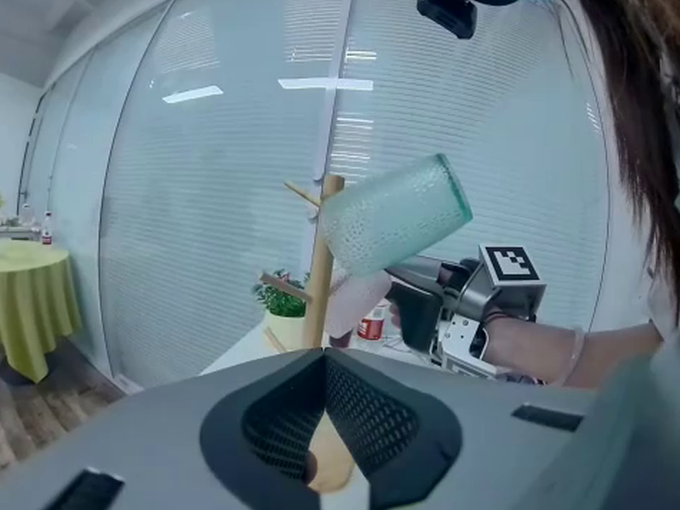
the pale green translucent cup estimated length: 0.101 meters
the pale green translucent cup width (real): 0.064 meters
